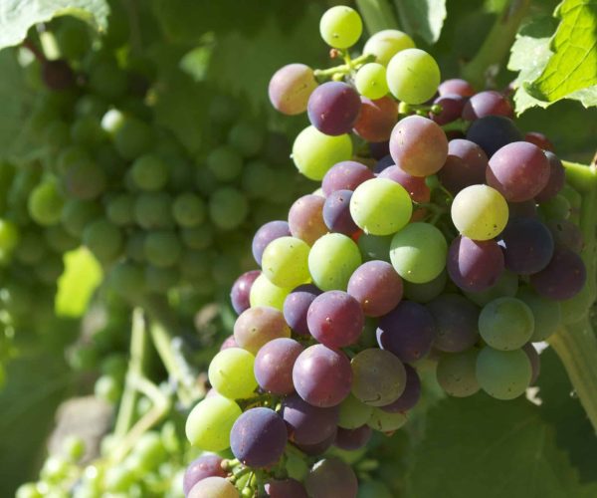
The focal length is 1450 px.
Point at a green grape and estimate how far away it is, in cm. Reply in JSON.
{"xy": [319, 151], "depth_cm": 34.2}
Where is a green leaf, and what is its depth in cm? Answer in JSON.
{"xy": [77, 283], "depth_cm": 65.7}
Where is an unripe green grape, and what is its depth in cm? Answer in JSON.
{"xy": [340, 27], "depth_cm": 34.5}
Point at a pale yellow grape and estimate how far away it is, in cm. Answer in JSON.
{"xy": [480, 212], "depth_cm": 30.5}
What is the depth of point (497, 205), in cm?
30.6
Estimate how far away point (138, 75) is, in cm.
49.8
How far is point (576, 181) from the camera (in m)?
0.346
